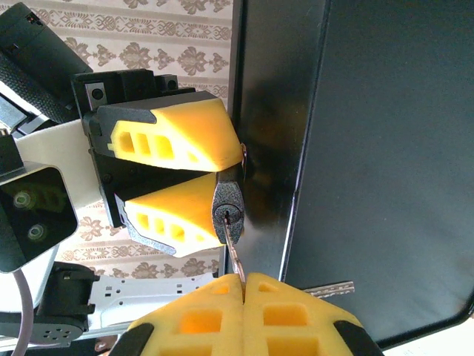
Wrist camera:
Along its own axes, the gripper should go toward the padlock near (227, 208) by 0.2 inches left and 0.5 inches up.
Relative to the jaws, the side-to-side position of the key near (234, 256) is 0.1 inches left.
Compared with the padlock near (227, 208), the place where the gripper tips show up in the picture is lower.
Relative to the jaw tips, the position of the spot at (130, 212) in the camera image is higher.
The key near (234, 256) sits 3.8 inches from the camera.
